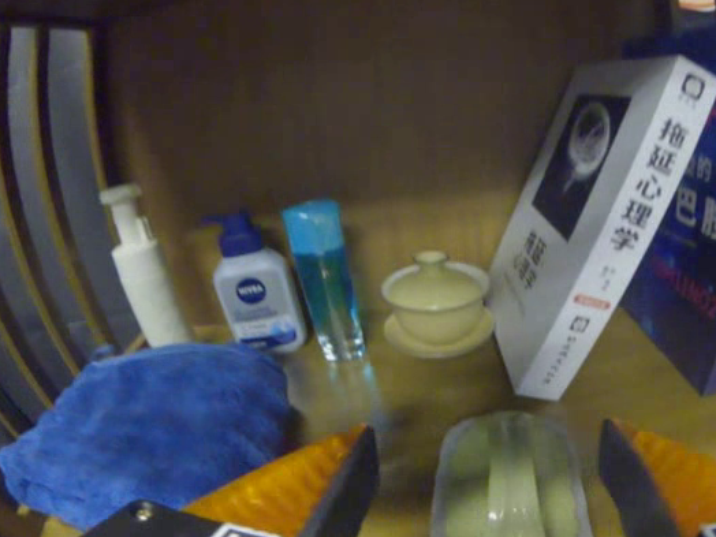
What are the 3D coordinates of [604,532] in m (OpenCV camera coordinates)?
(0.108, 0.154, 0.159)

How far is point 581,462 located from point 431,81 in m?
0.344

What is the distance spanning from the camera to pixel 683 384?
238mm

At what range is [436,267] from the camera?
0.330 metres

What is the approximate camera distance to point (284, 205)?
15.75 inches

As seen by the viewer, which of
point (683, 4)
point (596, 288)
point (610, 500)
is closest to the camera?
point (610, 500)

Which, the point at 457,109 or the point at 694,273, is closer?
the point at 694,273

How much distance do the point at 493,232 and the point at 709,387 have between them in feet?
0.798

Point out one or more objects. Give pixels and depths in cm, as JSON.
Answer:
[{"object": "pale oblong dish", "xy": [513, 503], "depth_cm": 14.6}, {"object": "soft blue towel", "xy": [152, 422], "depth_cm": 22.5}, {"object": "white pump bottle", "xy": [142, 267], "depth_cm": 33.9}, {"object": "lidded cup", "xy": [436, 298], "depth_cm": 30.7}, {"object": "labelled pump bottle", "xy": [257, 288], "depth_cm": 35.4}, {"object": "blue bottle", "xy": [324, 276], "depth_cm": 32.6}]

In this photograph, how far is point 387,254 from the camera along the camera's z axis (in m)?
0.412

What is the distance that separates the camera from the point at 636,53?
0.249 metres

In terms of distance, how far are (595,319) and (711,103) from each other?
0.161 m

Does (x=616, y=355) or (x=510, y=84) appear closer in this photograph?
(x=616, y=355)

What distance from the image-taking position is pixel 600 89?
0.259 m

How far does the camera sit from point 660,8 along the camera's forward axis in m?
0.273

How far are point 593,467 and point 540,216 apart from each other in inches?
8.19

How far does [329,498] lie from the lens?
0.104 meters

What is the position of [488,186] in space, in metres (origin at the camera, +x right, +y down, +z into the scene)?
(0.113, -0.084, 0.378)
